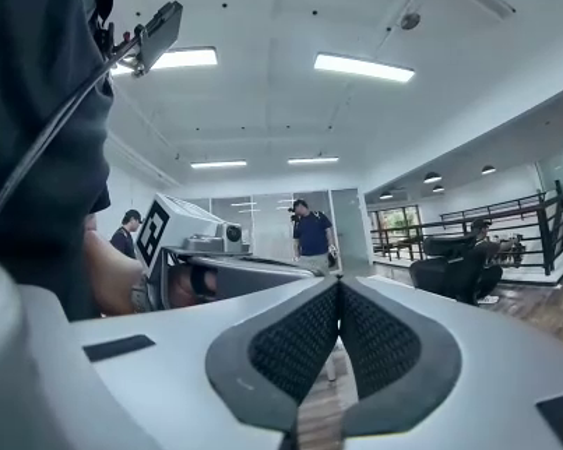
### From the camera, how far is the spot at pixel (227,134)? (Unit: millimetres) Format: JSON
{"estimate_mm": 4693}

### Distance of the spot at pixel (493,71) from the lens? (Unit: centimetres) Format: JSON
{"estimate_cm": 131.6}

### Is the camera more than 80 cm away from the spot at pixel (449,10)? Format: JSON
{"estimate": true}

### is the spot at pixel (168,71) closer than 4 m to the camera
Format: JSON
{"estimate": true}

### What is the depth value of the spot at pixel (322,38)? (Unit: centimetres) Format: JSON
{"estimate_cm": 203.9}

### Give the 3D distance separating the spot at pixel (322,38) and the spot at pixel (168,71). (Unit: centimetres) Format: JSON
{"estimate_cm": 239.1}

